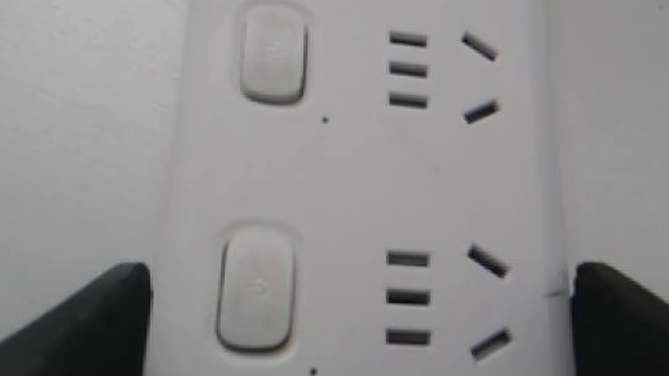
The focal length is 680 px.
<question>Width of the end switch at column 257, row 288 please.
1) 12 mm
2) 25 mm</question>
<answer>1)</answer>
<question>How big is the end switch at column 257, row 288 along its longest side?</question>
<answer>20 mm</answer>
